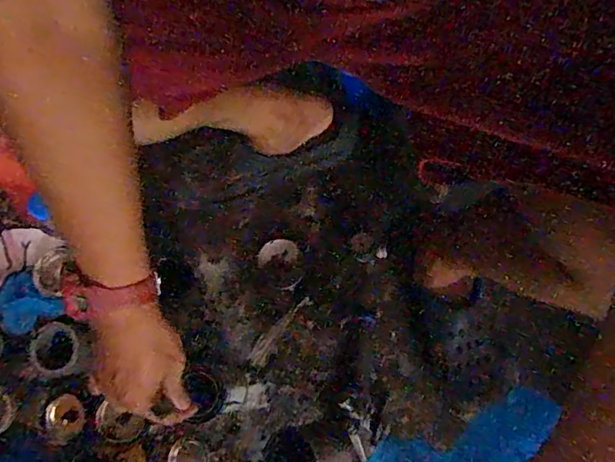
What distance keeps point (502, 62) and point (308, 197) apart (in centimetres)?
42.2

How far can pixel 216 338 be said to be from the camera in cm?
72.6

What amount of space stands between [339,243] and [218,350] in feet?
0.81

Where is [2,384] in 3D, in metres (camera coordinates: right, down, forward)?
(-0.432, 0.218, 0.661)

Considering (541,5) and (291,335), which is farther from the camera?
(291,335)

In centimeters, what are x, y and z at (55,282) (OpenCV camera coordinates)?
(-37.3, 7.8, 69.9)

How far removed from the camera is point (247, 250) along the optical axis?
0.75 m

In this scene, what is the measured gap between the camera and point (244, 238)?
753 mm

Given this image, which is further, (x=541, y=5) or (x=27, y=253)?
(x=27, y=253)

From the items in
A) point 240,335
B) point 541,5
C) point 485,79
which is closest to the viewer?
point 541,5

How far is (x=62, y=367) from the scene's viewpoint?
2.186 ft

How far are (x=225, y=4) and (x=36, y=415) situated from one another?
0.60 meters

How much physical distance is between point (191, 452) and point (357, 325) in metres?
0.30

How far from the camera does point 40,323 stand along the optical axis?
682 millimetres

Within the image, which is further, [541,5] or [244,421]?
[244,421]

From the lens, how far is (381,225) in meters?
0.71

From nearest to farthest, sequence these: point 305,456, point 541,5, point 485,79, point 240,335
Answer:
point 541,5 < point 485,79 < point 305,456 < point 240,335

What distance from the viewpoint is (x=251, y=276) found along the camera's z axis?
0.75 metres

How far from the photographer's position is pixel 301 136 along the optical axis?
694 mm

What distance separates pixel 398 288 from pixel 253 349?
23.8cm

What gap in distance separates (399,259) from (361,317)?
10.2 cm

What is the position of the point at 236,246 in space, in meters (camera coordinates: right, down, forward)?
(-0.113, 0.026, 0.751)

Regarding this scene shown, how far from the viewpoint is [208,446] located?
0.67 metres
